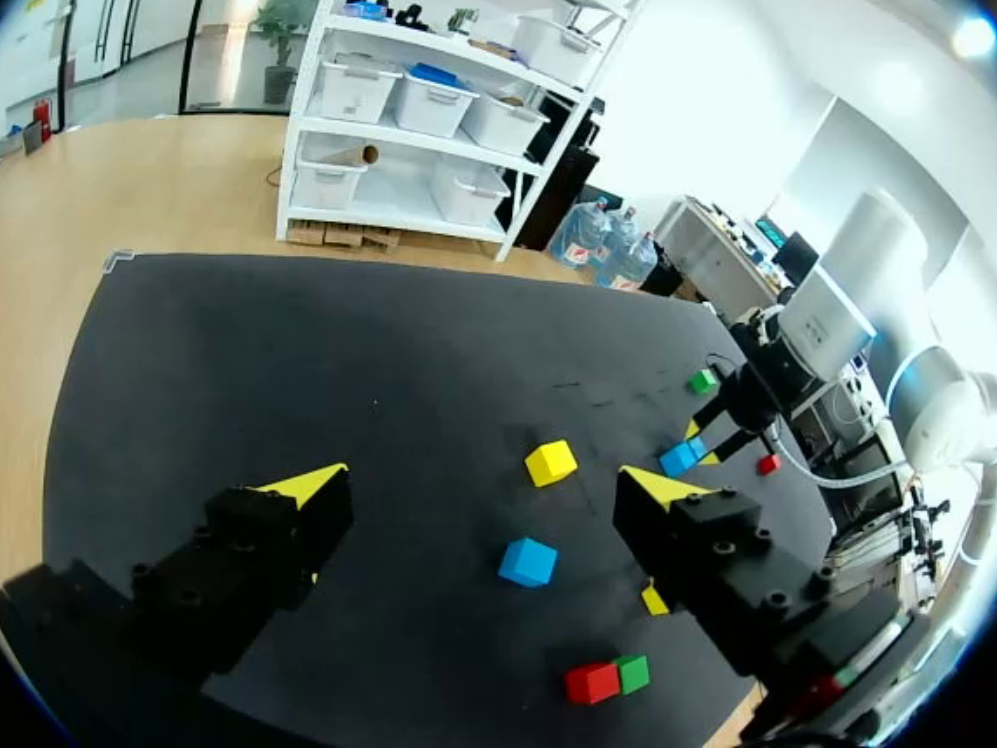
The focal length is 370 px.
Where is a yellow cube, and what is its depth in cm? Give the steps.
Pixel: (553, 461)
Opposite edges: (531, 472), (570, 452)
Size in pixels = sqrt((570 - 531)^2 + (472 - 452)^2) = 44 px
Real size: about 3.9 cm
Distance = focal length * real size / size in pixels = 370 * 3.9 / 44 = 32.8 cm
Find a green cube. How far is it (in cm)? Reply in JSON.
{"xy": [703, 380], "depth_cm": 51.7}
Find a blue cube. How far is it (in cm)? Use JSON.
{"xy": [529, 560], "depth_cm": 23.2}
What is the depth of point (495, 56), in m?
1.06
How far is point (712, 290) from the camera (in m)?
2.84
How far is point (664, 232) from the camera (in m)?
2.54
